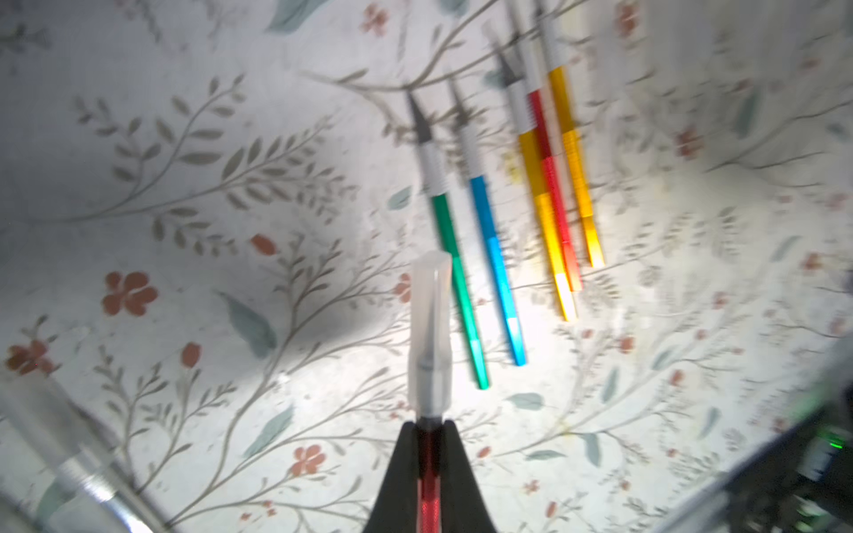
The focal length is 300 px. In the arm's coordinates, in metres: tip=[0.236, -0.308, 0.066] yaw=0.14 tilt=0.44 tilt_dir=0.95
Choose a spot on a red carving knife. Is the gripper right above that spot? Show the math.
Red carving knife: at (428, 484)
Spot straight below the gripper: (395, 368)
Gap right in the image ≈ -0.004 m
Gap up in the image ≈ -0.001 m
Image right, in the arm's axes = (cos(yaw), sin(yaw)) = (cos(0.14), sin(0.14)) = (0.990, 0.140)
Image up, in the arm's axes = (-sin(yaw), cos(yaw)) = (-0.140, 0.990)
Move = gap right × image right + gap up × image up = -0.004 × (0.990, 0.140) + (-0.001) × (-0.140, 0.990) = (-0.004, -0.002) m
Goal = tip + move = (0.236, -0.308) + (-0.004, -0.002) = (0.232, -0.310) m
Distance to move = √((-0.004)² + (-0.002)²) = 0.004 m
Lined up (within 0.02 m)? 0.004 < 0.02, so yes
